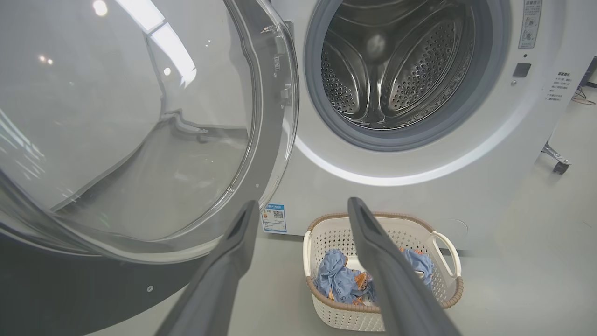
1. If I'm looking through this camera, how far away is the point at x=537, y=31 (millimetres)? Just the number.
327
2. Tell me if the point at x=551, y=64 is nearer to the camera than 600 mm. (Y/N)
Y.
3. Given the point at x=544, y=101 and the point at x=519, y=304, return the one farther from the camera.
point at x=519, y=304
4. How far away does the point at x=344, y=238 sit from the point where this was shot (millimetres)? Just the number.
568
